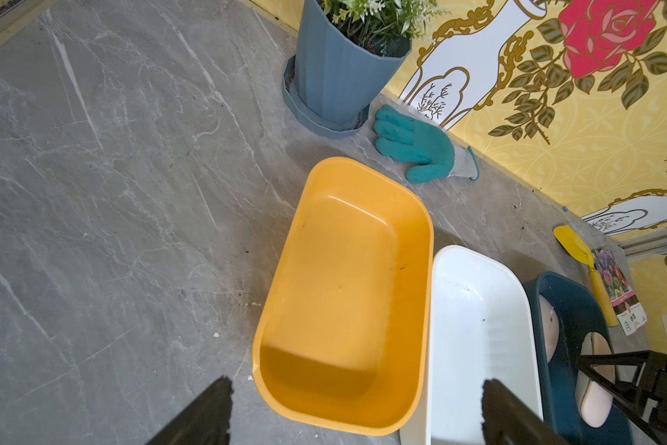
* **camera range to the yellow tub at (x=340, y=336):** 31 cm.
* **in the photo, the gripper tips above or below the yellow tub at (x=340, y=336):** Below.
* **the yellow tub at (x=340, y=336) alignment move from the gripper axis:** Left by 1 cm, then down by 14 cm.
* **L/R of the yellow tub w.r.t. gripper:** Left.
